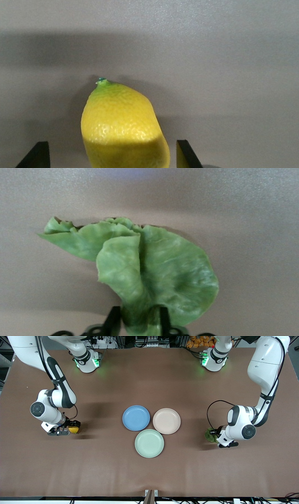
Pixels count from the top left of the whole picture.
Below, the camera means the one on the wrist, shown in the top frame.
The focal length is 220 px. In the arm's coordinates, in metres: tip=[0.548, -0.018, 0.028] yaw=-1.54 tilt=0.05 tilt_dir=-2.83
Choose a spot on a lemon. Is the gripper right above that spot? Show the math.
Lemon: at (121, 126)
Going straight down, the gripper lands at: (113, 143)
Gap right in the picture ≈ 0.007 m
Gap up in the picture ≈ 0.024 m
Picture right, in the arm's axes = (cos(yaw), sin(yaw)) = (cos(-1.54), sin(-1.54)) = (0.031, -1.000)
Picture up, in the arm's axes = (-sin(yaw), cos(yaw)) = (1.000, 0.031)
Move = gap right × picture right + gap up × picture up = 0.007 × (0.031, -1.000) + 0.024 × (1.000, 0.031) = (0.024, -0.006) m
Target = tip + move = (0.548, -0.018) + (0.024, -0.006) = (0.572, -0.024) m
Distance to move = √(0.024² + (-0.006)²) = 0.025 m
Lined up (within 0.02 m)? 0.025 ≥ 0.02, so no
